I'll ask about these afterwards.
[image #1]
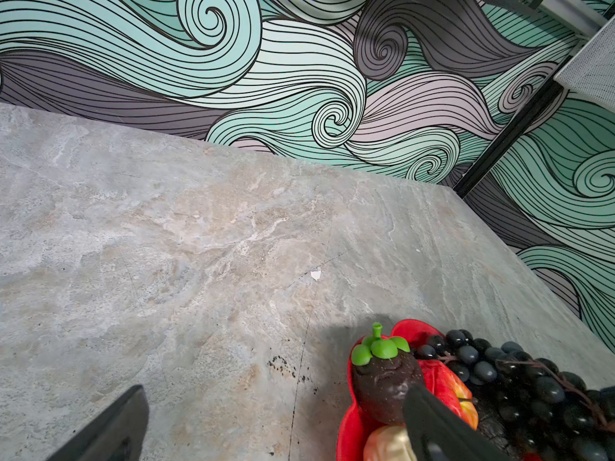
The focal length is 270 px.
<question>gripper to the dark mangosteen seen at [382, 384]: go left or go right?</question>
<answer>right</answer>
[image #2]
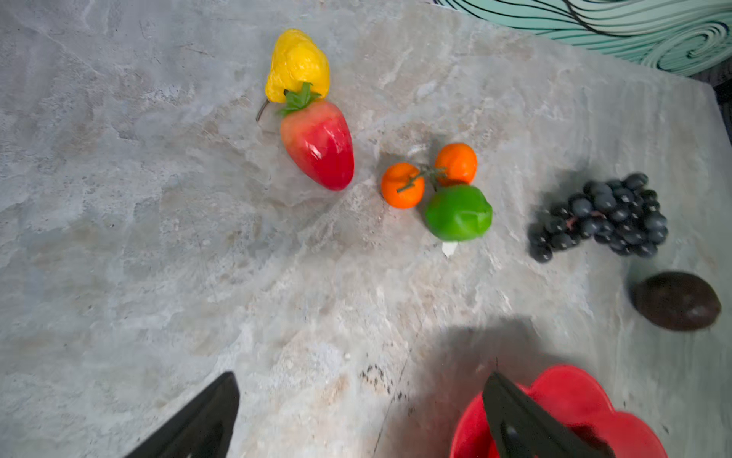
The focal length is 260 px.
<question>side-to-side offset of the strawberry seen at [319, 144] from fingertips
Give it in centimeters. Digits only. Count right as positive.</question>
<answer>-3.2</answer>
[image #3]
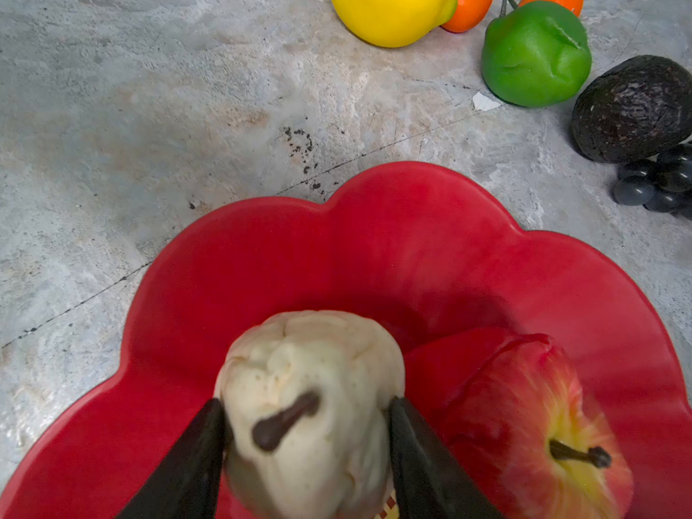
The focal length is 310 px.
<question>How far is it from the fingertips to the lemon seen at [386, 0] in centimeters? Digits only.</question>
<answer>20.8</answer>
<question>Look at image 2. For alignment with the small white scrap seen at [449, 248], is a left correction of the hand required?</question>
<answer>No.</answer>
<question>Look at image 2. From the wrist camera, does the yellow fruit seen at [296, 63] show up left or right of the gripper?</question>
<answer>left</answer>
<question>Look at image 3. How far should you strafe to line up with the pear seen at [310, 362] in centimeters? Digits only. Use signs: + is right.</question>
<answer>0.2</answer>
